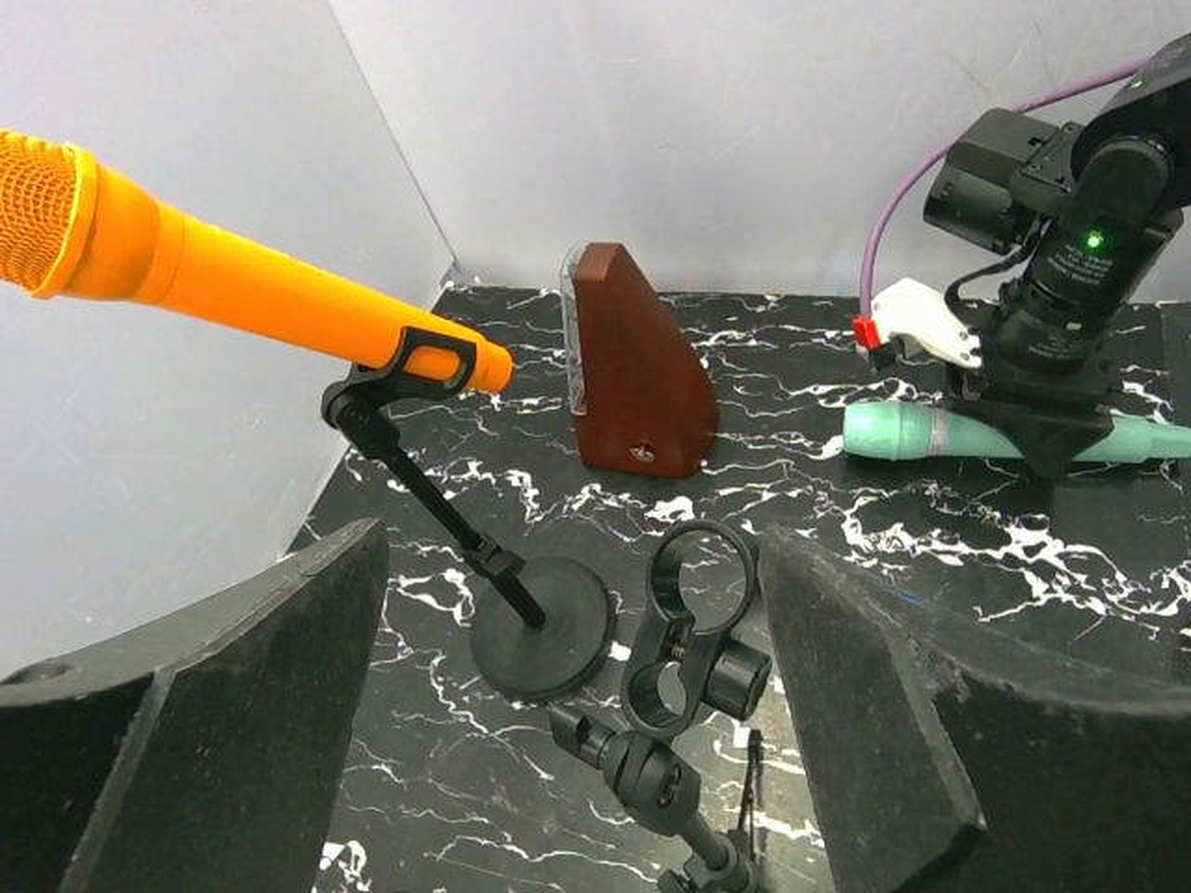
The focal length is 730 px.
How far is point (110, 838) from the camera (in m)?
0.066
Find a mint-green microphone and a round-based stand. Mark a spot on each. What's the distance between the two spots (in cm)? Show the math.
Mint-green microphone: at (883, 428), depth ≈ 54.0 cm
Round-based stand: at (531, 665), depth ≈ 53.4 cm
Offset across the image ≈ 31.3 cm
Depth offset = 54.0 − 53.4 = 0.6 cm
Total distance = √(offset across the image² + depth offset²) = √(31.3² + 0.6²) = 31.3 cm
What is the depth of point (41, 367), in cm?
48.7
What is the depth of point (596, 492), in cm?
63.5
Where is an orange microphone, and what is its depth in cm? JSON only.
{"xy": [84, 233], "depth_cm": 22.0}
